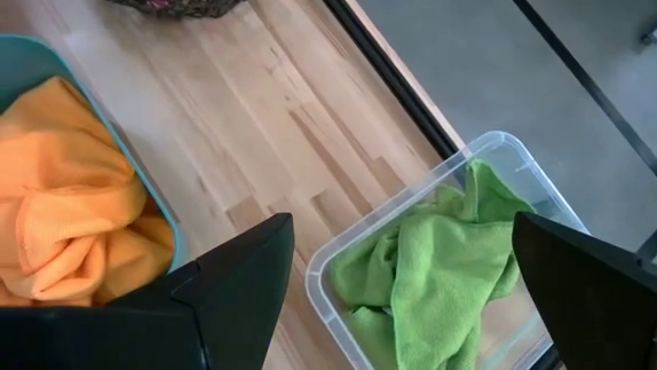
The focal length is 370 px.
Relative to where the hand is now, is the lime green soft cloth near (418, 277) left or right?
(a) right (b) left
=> (a) right
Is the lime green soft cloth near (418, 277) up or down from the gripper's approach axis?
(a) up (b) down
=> (b) down
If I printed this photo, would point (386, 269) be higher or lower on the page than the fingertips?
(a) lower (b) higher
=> (a) lower
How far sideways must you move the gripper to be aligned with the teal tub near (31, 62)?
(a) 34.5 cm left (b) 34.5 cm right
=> (a) 34.5 cm left
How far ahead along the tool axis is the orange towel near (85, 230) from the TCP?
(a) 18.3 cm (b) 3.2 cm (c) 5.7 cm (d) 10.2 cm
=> (a) 18.3 cm
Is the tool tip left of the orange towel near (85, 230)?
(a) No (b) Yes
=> (a) No
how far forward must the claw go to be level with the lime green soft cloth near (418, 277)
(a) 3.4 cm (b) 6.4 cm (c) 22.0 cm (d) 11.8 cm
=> (c) 22.0 cm
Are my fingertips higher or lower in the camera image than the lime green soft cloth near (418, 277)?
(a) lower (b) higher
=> (b) higher
